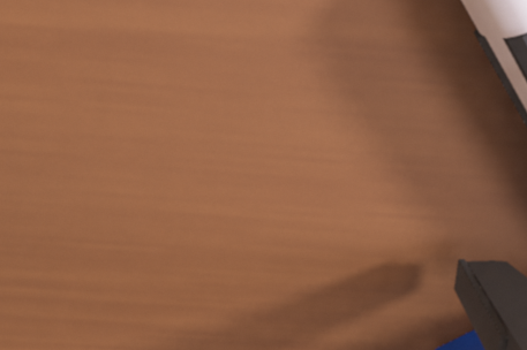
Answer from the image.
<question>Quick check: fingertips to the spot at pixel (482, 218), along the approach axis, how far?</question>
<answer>0.5 centimeters</answer>
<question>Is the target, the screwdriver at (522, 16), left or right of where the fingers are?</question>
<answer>right</answer>
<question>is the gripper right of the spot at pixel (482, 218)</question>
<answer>no</answer>
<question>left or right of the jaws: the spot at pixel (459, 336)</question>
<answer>right</answer>
